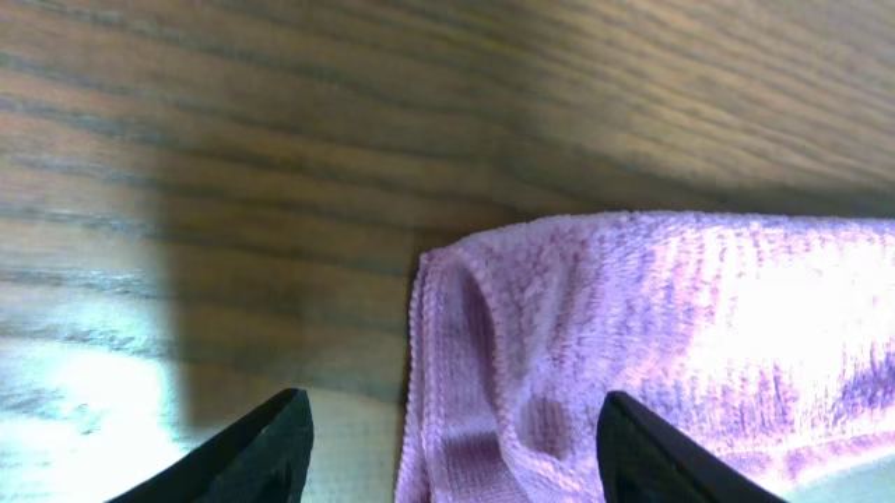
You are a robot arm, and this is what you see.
The left/right gap between the gripper fingers and the purple cloth at <716, 313> measures 8.5 centimetres to the right.
